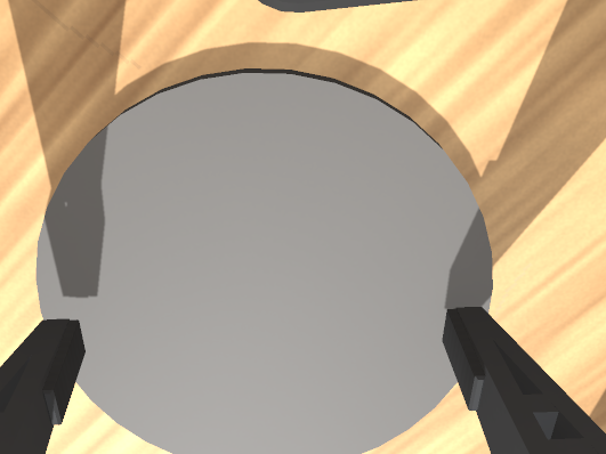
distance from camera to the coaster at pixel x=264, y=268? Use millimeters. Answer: around 119 mm
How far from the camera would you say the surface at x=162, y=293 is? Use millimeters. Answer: around 121 mm
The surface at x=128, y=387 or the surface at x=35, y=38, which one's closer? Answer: the surface at x=35, y=38
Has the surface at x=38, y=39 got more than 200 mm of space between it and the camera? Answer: no
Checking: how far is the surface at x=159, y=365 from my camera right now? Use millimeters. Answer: around 128 mm
